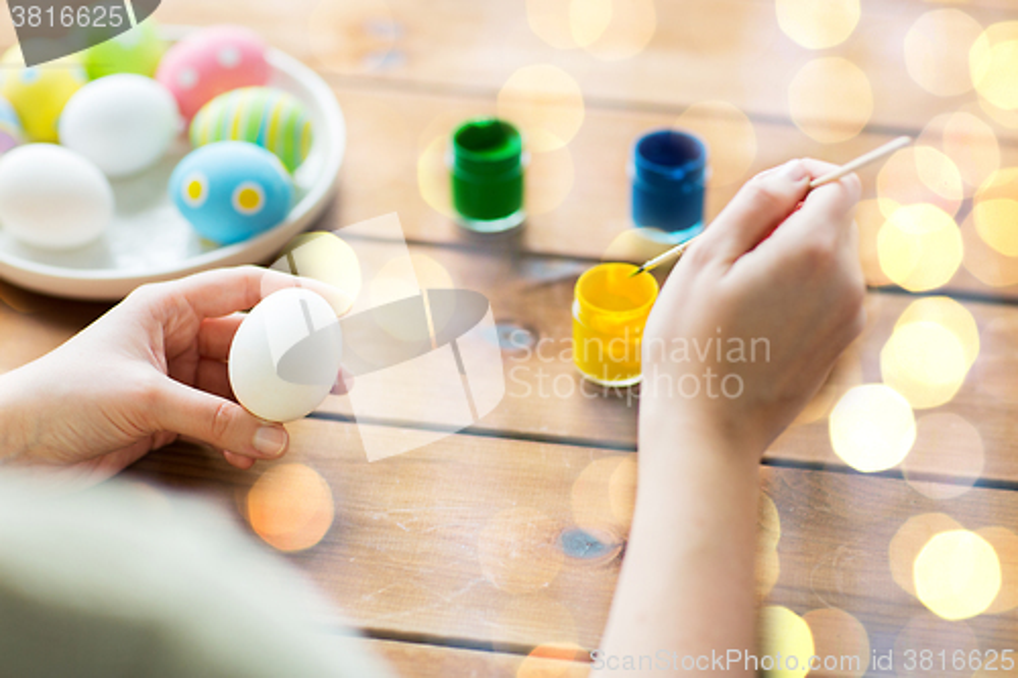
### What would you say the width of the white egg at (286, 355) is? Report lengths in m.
roughly 0.043 m

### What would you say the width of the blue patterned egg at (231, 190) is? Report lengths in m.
roughly 0.046 m

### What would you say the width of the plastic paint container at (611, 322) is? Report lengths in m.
roughly 0.030 m

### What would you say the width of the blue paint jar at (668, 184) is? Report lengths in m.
roughly 0.033 m

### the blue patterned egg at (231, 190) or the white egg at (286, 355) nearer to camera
The white egg, I think.

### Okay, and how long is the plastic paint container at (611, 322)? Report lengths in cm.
It's about 5.2 cm long.

